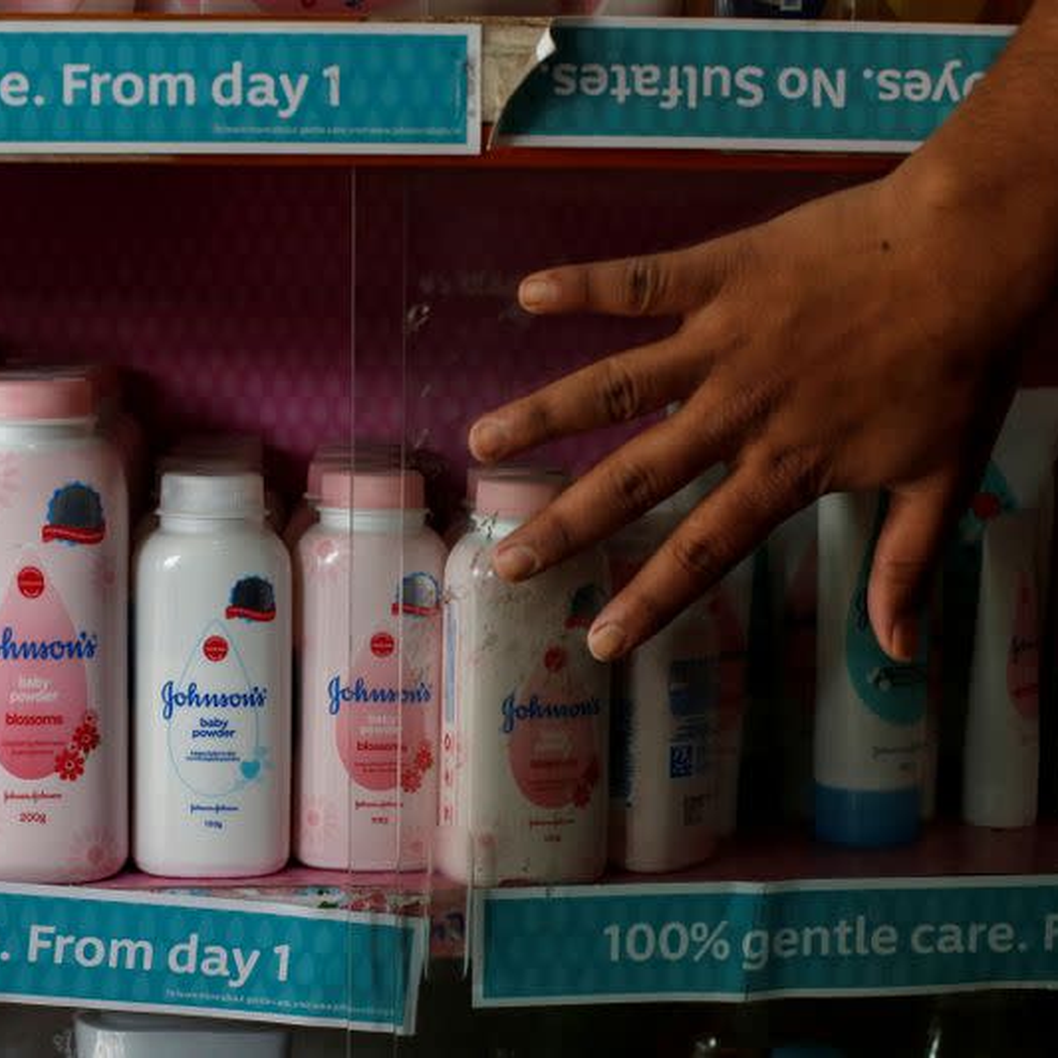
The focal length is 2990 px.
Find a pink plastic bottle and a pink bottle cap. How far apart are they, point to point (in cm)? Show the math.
Pink plastic bottle: pixel (26, 636), depth ≈ 101.0 cm
Pink bottle cap: pixel (24, 397), depth ≈ 100.4 cm
Offset across the image ≈ 8.0 cm
Depth offset = 101.0 - 100.4 = 0.6 cm
Distance = √(offset across the image² + depth offset²) = √(8.0² + 0.6²) = 8.0 cm
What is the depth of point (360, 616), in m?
1.03
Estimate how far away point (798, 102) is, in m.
0.96
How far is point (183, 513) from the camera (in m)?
1.03
